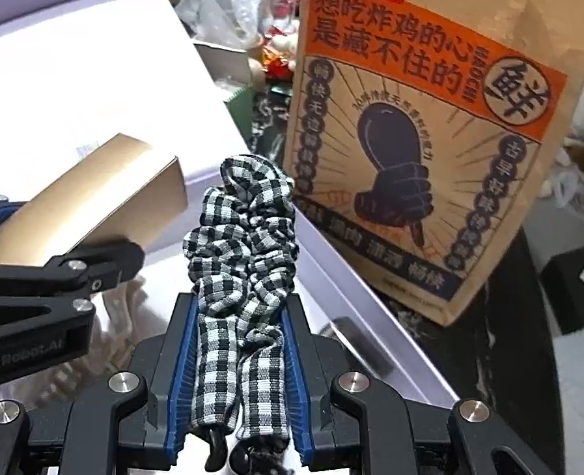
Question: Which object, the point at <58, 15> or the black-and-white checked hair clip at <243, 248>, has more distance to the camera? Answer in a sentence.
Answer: The point at <58, 15> is further.

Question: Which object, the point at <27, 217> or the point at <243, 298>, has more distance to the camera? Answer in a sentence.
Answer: The point at <27, 217> is further.

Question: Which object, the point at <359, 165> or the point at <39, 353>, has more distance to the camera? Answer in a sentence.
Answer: The point at <359, 165> is further.

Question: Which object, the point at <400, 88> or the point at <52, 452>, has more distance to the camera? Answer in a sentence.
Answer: The point at <400, 88> is further.

